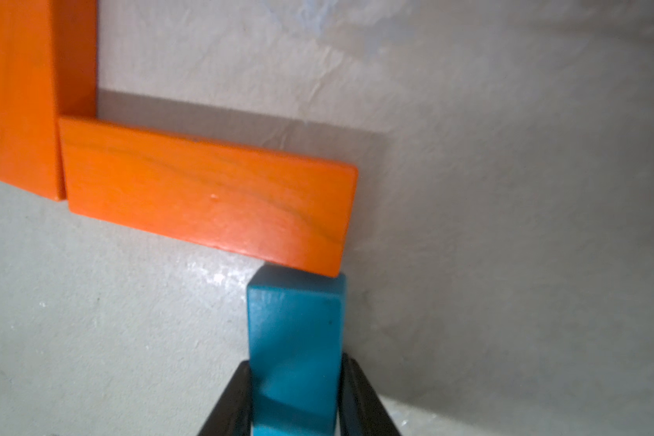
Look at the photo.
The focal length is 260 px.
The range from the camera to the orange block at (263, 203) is 7 cm.
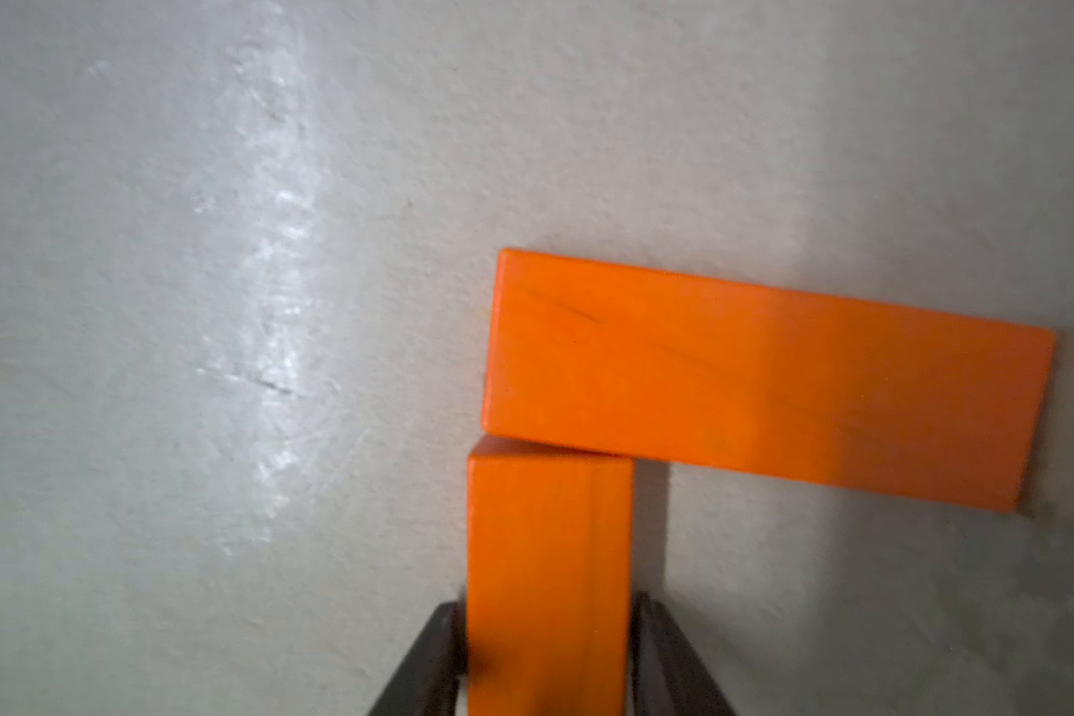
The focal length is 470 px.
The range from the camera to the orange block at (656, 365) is 8 cm.
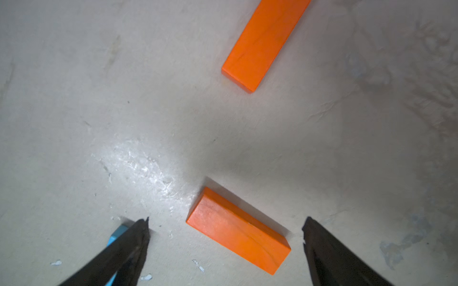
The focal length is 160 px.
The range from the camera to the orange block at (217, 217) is 13 cm.
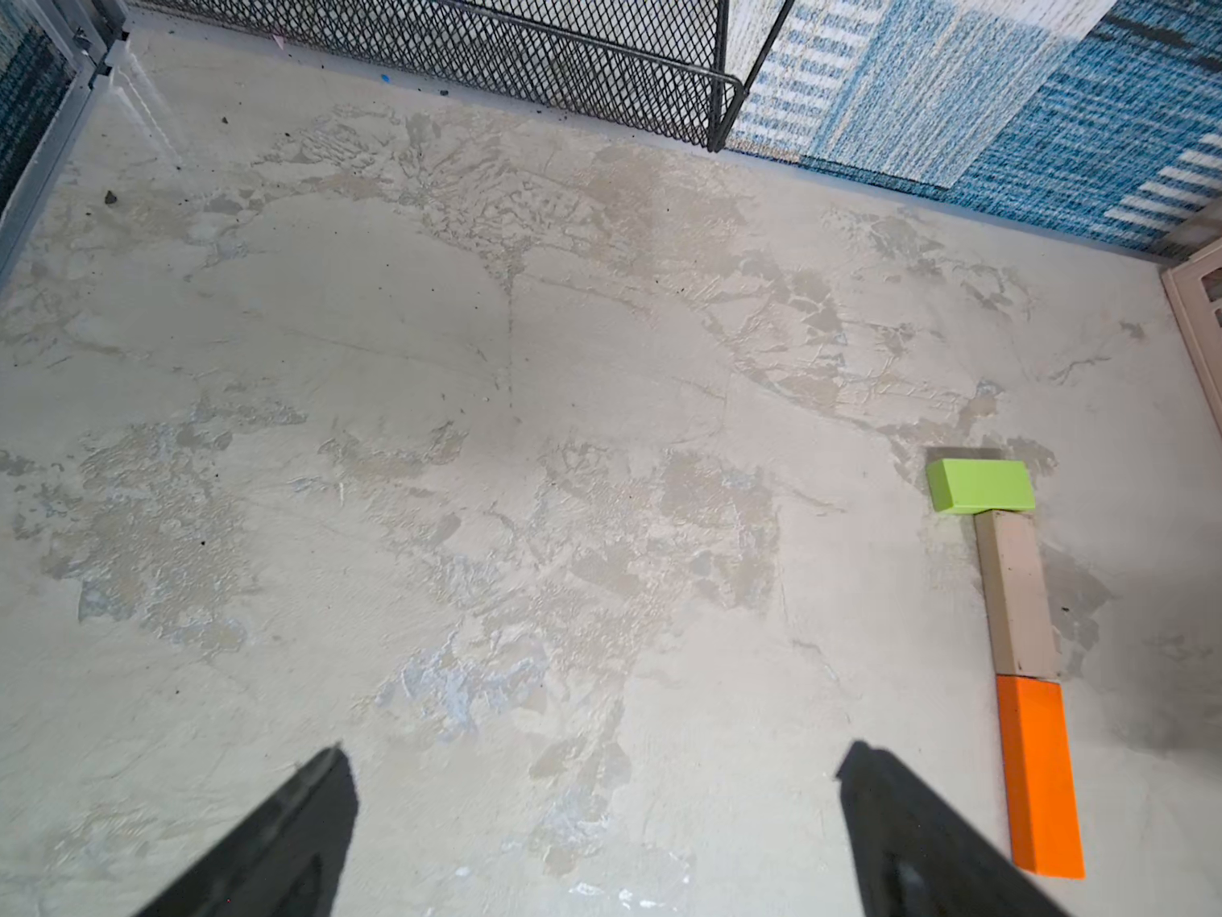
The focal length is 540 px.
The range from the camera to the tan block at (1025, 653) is 31 cm.
